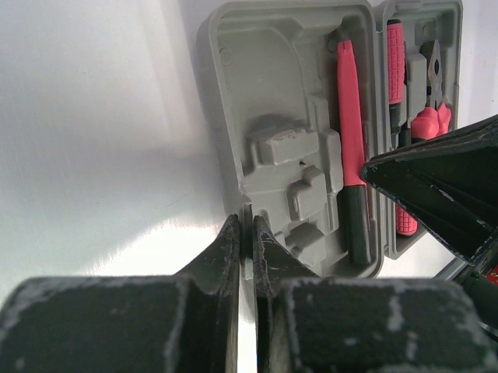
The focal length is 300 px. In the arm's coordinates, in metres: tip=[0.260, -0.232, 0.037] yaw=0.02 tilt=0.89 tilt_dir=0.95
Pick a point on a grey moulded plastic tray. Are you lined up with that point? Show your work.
Grey moulded plastic tray: at (268, 54)
Going straight down, the gripper lands at: (216, 211)
Error right in the image ~ 0.032 m
Error up in the image ~ 0.087 m
Image right, in the arm's axes = (cos(yaw), sin(yaw)) = (cos(0.02), sin(0.02)) = (1.000, 0.020)
Image up, in the arm's axes = (-sin(yaw), cos(yaw)) = (-0.020, 1.000)
Move = error right * image right + error up * image up = 0.032 * (1.000, 0.020) + 0.087 * (-0.020, 1.000) = (0.030, 0.088) m
Target = tip + move = (0.260, -0.232) + (0.030, 0.088) = (0.290, -0.144) m
Length of the move = sqrt(0.030**2 + 0.088**2) = 0.093 m
Lined up (within 0.02 m)? 0.093 >= 0.02, so no
